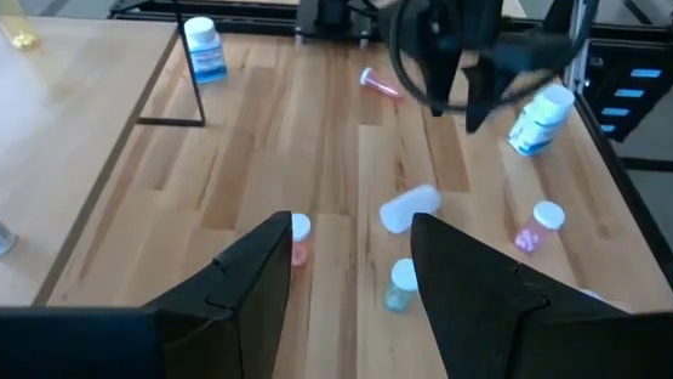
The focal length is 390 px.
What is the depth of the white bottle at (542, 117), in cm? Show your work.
Real size ≈ 8.9 cm
Edge pixels: (518, 150), (565, 88)
Size in pixels = √((565 − 518)² + (150 − 88)²) = 78 px
Depth = focal length × real size ÷ size in pixels = 390 × 8.9 ÷ 78 = 44.5 cm
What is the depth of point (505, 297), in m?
0.062
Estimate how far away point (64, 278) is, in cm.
37.6
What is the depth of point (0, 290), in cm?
21.9
